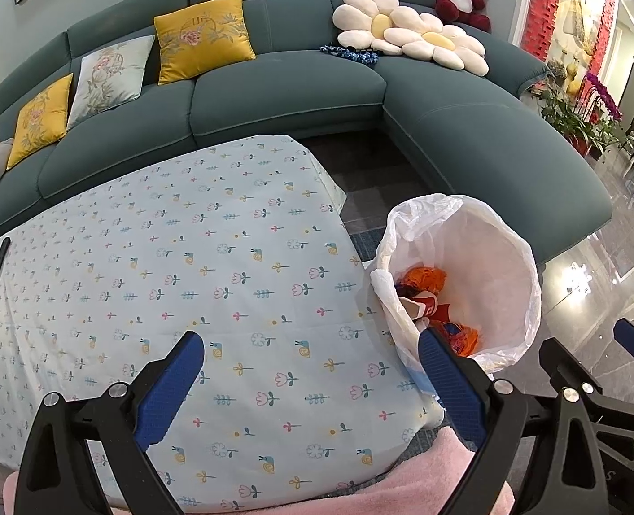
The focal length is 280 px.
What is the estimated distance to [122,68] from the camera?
0.730 metres

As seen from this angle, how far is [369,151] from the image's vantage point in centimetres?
118.8

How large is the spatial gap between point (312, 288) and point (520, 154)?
0.688 metres

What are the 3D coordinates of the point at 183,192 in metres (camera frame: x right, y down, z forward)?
(-0.229, -0.111, 0.426)

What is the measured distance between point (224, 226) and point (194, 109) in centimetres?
63.4

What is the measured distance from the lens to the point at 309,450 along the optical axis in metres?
0.226

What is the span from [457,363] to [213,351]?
26.9 centimetres

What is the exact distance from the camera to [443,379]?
87 mm

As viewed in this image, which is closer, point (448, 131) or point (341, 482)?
point (341, 482)

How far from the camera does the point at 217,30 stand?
0.801 metres

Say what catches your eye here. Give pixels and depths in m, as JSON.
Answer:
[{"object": "flowered cloth", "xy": [182, 274], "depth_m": 0.338}]

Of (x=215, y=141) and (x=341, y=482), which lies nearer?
(x=341, y=482)

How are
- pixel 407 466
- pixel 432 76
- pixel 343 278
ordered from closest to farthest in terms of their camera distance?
1. pixel 407 466
2. pixel 343 278
3. pixel 432 76

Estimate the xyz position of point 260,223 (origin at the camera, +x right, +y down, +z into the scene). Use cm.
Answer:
(-8.0, -4.8, 38.5)

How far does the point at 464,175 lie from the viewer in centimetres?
60.0

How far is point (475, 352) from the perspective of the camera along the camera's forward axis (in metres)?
0.374

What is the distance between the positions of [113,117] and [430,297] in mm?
1172

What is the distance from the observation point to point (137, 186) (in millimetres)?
443
